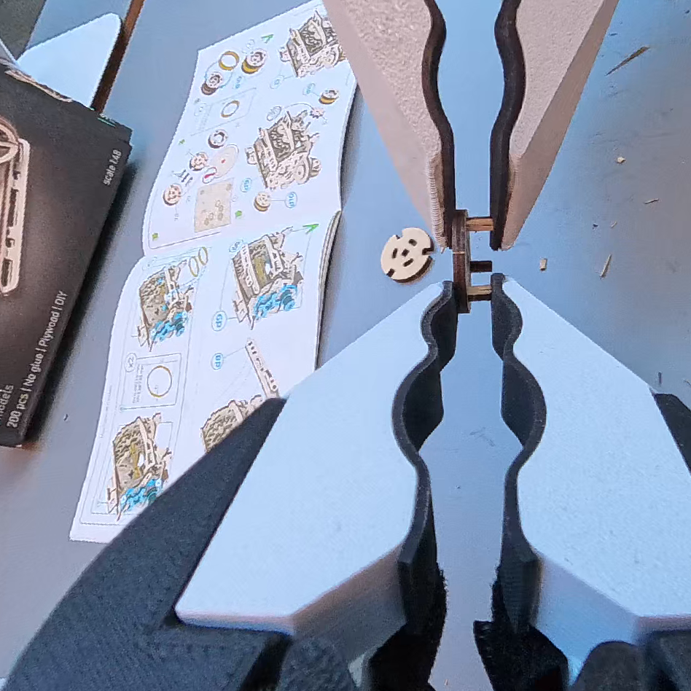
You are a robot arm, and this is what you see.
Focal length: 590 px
Q1. Estimate how far from the lens the surface at (301, 405) is.
A1. 0.099 m.

Q2. dist the surface at (600, 592) to the surface at (301, 405)?
A2. 0.054 m.

Q3. Farther one, the surface at (685, 178) or the surface at (40, 494)?
A3. The surface at (40, 494).

Q4. The surface at (600, 592) vs the surface at (24, 579), which is nearer the lens?
A4. The surface at (600, 592).

Q5. what depth is the surface at (426, 367) at
A5. 0.102 m.

Q6. Less than 0.5 m between the lens and the surface at (224, 186)? (yes/no)
A6. Yes.

Q7. Distance of the surface at (426, 367) relative to the surface at (224, 186)?
A7. 0.262 m.

Q8. Measure how far the surface at (24, 579) and the surface at (685, 178) are from each other.
A8. 0.357 m.

